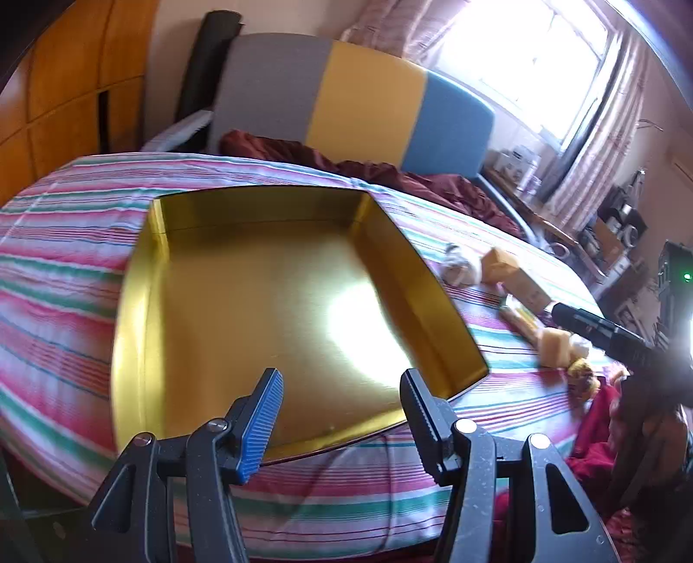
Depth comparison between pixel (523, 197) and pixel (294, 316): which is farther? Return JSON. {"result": "pixel (523, 197)"}
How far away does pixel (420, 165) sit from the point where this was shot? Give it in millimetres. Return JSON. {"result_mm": 924}
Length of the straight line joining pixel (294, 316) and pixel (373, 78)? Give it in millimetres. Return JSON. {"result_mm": 943}
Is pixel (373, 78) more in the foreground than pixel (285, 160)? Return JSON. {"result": false}
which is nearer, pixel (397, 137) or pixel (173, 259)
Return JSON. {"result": "pixel (173, 259)"}
